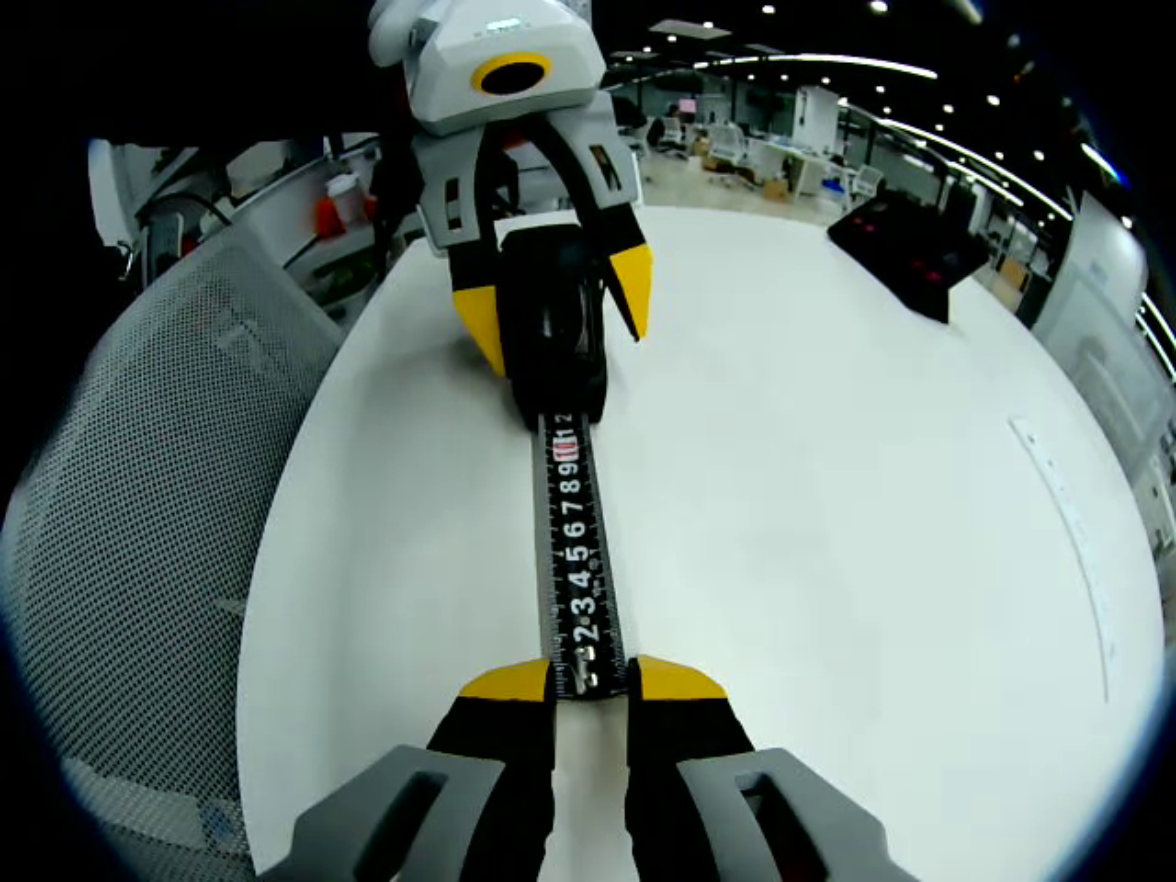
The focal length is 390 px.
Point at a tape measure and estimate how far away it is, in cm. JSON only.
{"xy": [585, 644], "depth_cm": 11.7}
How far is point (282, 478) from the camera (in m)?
0.183
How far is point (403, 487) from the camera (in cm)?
17.5
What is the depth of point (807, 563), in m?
0.143
